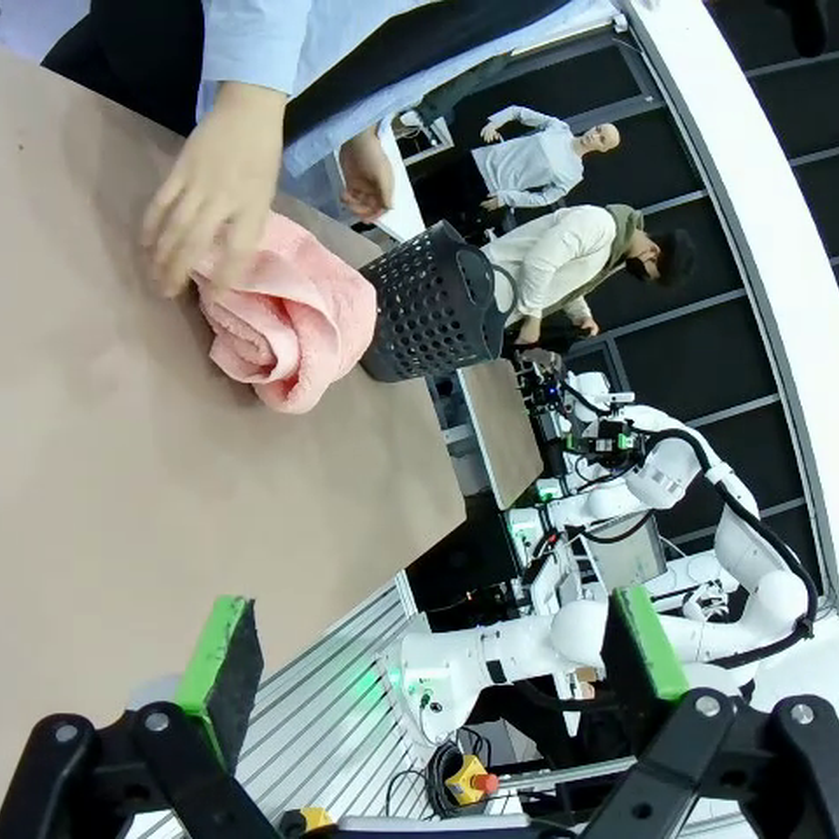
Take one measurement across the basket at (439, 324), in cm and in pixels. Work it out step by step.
True size ~ 20.9 cm
Opposite edges: (409, 242), (441, 372)
Size in the image = sqrt((441 - 409)**2 + (372 - 242)**2) = 134 px
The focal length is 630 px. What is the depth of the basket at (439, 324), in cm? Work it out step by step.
Depth = focal length * true size / size in the image = 630 * 20.9 / 134 = 98.3 cm
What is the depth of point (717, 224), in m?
4.683
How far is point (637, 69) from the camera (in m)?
4.694
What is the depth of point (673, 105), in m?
4.605
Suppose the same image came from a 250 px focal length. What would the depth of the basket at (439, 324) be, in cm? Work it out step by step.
Depth = focal length * true size / size in the image = 250 * 20.9 / 134 = 39.0 cm
